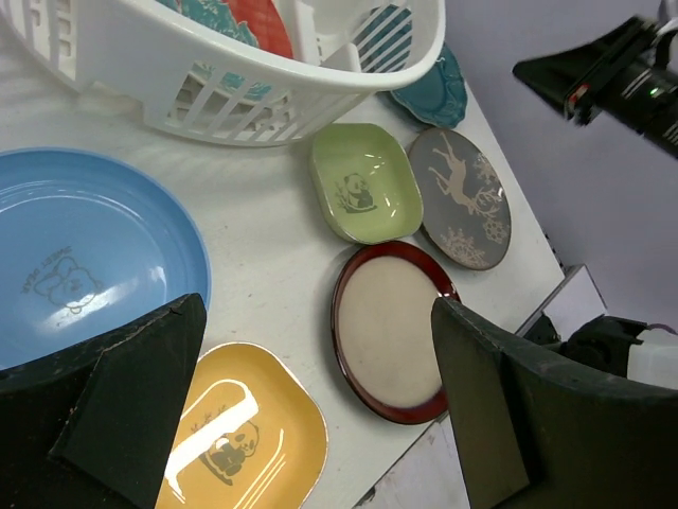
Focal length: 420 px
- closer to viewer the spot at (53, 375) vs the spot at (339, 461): the spot at (53, 375)
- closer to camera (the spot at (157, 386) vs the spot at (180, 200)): the spot at (157, 386)
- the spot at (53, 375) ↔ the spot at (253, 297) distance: 32 centimeters
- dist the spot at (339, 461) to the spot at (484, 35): 72 centimeters
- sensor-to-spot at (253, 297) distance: 39 centimeters
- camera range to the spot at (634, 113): 41 centimeters
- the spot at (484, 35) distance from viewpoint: 72 centimeters
